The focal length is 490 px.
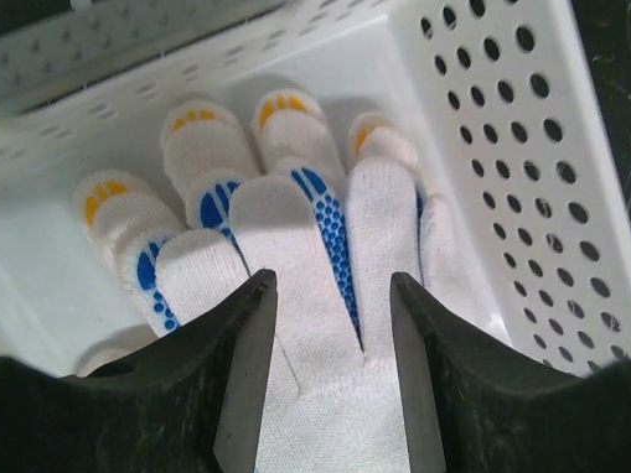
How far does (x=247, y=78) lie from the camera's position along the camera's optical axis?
18.6 cm

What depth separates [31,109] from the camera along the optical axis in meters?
0.112

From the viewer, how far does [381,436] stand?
0.197 meters

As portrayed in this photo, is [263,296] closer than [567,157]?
Yes

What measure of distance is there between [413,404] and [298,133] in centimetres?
10.7

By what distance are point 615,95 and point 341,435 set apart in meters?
0.212

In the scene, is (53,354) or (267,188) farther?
(53,354)

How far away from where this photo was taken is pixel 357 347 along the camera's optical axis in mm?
186

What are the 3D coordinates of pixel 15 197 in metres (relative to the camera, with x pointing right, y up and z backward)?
(-0.105, 0.014, -0.173)

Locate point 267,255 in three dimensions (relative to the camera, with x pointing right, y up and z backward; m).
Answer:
(-0.017, -0.007, -0.169)

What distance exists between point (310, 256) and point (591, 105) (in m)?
0.100

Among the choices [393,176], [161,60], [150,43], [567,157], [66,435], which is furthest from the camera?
[393,176]

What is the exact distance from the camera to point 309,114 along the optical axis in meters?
0.182

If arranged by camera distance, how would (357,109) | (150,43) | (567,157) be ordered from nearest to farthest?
1. (150,43)
2. (567,157)
3. (357,109)

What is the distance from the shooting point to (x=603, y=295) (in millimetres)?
166

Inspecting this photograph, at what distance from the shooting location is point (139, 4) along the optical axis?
0.101m

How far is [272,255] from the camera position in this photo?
0.170m

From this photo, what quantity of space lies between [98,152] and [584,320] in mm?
192

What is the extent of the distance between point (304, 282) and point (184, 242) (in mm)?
44

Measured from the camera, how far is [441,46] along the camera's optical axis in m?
0.176

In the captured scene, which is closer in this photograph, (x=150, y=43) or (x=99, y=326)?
(x=150, y=43)

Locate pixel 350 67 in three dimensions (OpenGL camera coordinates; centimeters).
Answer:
(1.4, 6.9, -19.6)

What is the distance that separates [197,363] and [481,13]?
13.7 cm
